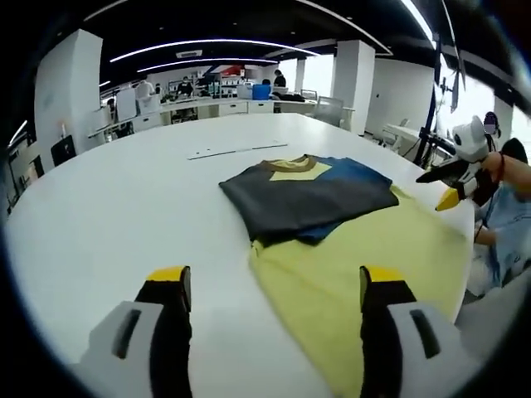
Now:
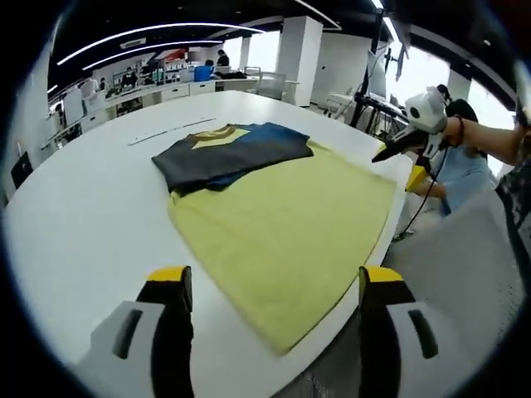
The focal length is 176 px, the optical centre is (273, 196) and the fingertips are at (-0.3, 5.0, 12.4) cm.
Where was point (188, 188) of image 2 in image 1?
[275, 237]
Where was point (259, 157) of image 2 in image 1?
[349, 203]
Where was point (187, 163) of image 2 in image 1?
[268, 200]
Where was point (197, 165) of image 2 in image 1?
[282, 206]
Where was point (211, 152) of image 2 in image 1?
[295, 190]
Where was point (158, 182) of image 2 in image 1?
[231, 218]
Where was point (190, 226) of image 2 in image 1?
[281, 293]
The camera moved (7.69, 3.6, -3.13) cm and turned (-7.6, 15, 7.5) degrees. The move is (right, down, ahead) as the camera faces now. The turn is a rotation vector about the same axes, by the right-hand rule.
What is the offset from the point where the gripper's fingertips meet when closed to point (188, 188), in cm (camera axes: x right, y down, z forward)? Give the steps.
Match in image 1: (275, 237)
Lens distortion: too large to triangulate
Estimated depth ≈ 24.0 cm
Right of the camera ≈ -12.6 cm
Down from the camera ≈ -1.1 cm
Offset = (right, down, depth) - fingertips = (-12.6, -1.1, 24.0) - (-0.3, 5.0, 12.4) = (-12.3, -6.1, 11.6) cm
Between the fingers? no
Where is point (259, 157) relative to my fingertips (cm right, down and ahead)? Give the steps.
Match in image 1: (349, 203)
Lens distortion: too large to triangulate
Estimated depth ≈ 32.6 cm
Right of the camera ≈ -2.7 cm
Down from the camera ≈ -7.4 cm
Offset = (right, down, depth) - fingertips = (-2.7, -7.4, 32.6) - (-0.3, 5.0, 12.4) = (-2.4, -12.4, 20.2) cm
Between the fingers? no
